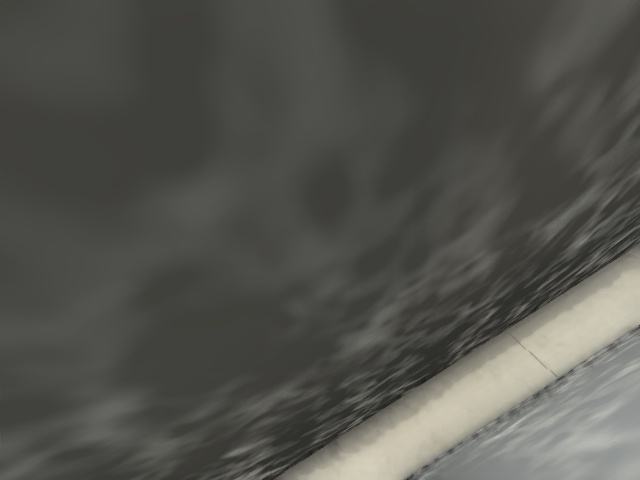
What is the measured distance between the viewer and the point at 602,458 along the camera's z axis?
111 mm

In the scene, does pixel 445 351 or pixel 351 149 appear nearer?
pixel 351 149

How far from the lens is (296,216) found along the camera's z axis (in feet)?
0.271

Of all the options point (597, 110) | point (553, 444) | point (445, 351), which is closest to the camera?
point (597, 110)

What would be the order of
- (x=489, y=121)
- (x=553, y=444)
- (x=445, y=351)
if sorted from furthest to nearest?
(x=445, y=351) > (x=553, y=444) > (x=489, y=121)

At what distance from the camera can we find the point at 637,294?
1.596 ft

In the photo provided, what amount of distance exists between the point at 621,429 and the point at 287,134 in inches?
7.95

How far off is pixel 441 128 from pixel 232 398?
0.175 meters

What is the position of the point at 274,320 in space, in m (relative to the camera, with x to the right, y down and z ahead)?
(-0.021, 0.036, 0.118)

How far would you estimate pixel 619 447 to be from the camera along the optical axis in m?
0.111

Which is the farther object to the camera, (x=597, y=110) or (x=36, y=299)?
(x=597, y=110)

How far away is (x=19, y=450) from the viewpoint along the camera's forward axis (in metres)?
0.101

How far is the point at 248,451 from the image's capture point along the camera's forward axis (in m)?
0.263

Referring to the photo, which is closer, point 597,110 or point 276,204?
point 276,204

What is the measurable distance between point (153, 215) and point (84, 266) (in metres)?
0.021

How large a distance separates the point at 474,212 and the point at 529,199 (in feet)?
0.156

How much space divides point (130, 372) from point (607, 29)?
206 millimetres

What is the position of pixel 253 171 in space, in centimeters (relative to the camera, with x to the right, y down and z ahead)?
(-1.7, -1.7, 6.6)

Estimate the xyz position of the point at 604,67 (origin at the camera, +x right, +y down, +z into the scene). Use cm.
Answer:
(10.8, -6.6, 10.0)

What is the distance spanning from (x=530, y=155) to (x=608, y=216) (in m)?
0.238

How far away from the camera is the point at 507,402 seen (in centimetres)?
45.8

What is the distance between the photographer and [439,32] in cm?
6.3

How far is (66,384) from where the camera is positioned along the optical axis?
0.088m
